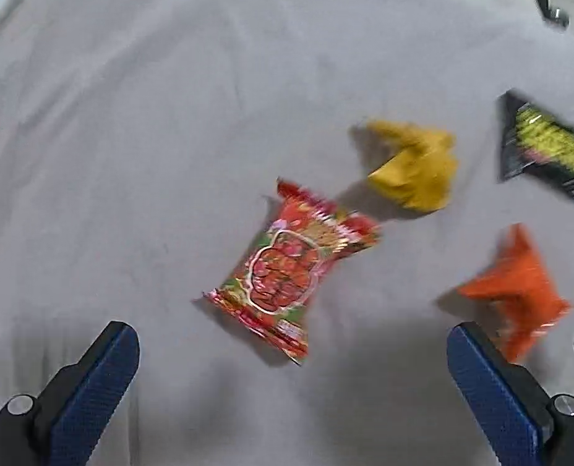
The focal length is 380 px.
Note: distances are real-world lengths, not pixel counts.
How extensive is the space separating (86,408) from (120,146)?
0.897ft

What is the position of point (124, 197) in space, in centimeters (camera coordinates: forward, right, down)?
(29.8, -13.7, -2.9)

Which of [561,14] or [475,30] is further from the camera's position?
[561,14]

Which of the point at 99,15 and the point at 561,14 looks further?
the point at 561,14

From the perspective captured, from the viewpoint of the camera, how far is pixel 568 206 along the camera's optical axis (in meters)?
0.276

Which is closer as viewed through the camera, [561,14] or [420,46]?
[420,46]

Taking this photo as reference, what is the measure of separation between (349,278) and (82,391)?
0.747 ft

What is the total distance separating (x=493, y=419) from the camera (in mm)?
79

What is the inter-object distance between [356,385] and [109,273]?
21.6 centimetres

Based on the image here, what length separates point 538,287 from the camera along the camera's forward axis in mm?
226

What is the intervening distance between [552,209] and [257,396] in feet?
0.966

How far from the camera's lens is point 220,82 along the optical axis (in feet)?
1.025

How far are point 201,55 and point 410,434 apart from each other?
0.372m

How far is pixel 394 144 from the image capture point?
0.929ft

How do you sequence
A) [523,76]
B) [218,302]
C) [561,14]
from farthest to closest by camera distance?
[561,14] > [523,76] > [218,302]

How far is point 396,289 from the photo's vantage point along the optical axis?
0.917ft

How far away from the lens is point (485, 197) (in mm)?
285

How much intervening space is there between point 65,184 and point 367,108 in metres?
0.275

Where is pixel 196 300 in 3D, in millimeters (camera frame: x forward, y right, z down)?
(285, -70, 52)

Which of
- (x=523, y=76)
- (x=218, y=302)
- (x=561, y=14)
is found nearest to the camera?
(x=218, y=302)

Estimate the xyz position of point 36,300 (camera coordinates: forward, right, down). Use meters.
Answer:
(0.286, -0.225, 0.063)

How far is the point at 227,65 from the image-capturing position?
0.315m

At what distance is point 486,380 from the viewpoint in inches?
3.37
